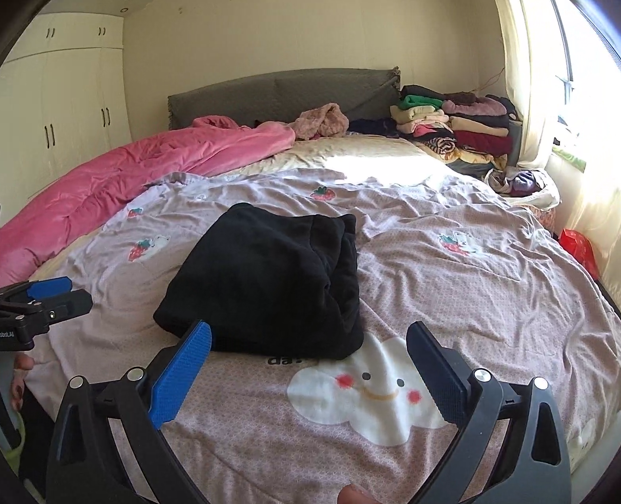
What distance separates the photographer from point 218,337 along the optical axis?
0.202m

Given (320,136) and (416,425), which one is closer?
(416,425)

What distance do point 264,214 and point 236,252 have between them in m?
0.128

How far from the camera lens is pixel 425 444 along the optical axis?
12.6 centimetres

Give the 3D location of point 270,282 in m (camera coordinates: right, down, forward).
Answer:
(-0.037, 0.028, 0.220)

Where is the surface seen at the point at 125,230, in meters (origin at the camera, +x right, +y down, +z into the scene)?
(-0.469, -0.056, 0.486)

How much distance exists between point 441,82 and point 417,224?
2.414 meters

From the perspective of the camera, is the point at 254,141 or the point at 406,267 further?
the point at 254,141

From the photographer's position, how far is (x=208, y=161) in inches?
35.41

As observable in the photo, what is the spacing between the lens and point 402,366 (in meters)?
0.185

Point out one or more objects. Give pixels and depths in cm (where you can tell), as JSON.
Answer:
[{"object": "pale curtain", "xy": [521, 75]}, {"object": "dark grey-green padded headboard", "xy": [279, 91], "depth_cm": 177.8}]

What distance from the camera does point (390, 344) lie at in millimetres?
200

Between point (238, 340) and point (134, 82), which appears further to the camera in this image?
point (134, 82)

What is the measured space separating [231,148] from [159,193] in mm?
388

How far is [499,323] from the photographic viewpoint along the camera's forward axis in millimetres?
205

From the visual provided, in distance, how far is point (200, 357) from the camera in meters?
0.094

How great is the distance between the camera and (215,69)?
5.814ft

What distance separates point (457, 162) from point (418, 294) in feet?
5.087
